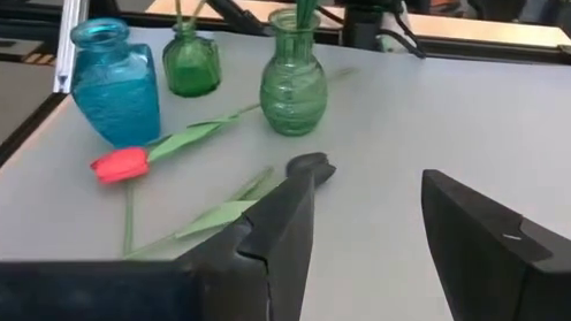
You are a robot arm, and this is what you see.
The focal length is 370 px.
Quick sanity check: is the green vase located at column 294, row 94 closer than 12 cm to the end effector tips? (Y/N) N
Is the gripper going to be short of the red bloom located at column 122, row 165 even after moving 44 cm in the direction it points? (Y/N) N
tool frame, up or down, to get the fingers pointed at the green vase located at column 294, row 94 down
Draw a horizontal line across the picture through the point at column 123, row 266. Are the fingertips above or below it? above
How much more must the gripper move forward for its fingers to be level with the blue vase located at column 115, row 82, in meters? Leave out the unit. 0.223
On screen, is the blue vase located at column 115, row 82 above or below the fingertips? above
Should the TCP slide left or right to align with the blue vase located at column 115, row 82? left
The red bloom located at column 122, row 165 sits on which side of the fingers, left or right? left
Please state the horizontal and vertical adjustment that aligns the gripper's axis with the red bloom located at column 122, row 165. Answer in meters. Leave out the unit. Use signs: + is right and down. -0.204, 0.101
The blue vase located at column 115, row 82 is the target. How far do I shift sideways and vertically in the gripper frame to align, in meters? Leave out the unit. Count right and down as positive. -0.207, 0.029
